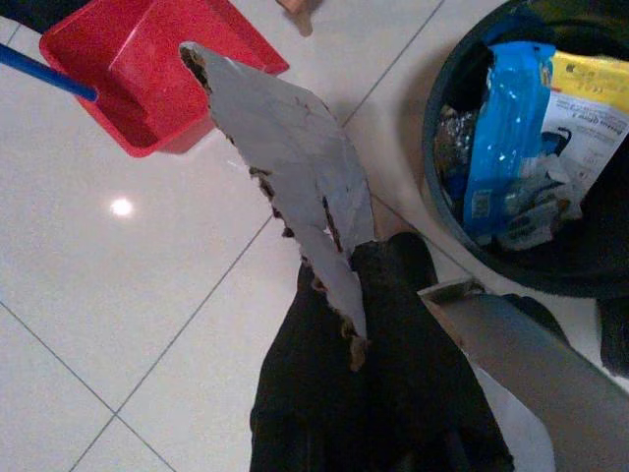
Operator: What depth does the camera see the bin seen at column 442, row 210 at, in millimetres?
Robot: It's 360 millimetres away.
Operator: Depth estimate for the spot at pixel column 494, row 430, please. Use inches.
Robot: I'd say 2.3 inches.
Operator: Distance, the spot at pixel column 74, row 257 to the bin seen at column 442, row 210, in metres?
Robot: About 0.599 metres.
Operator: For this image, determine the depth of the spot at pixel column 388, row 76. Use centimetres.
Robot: Around 55.8 centimetres.
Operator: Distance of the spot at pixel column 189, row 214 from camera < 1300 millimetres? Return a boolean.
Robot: True
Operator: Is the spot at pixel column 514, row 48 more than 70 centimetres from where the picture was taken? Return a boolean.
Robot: False
